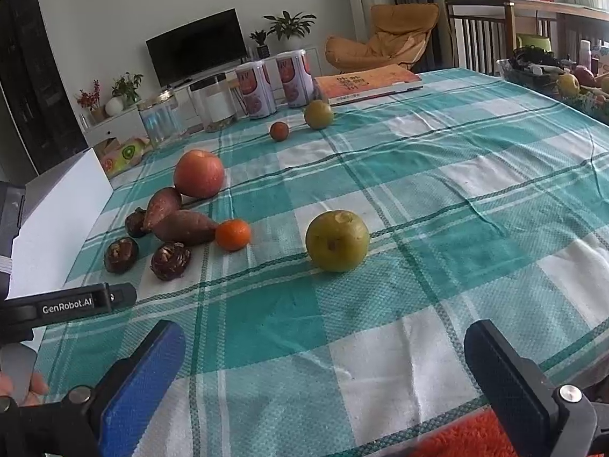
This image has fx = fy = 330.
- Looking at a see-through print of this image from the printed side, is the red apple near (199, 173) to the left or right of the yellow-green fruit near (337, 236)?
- left
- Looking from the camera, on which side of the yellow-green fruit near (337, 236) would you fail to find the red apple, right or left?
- right
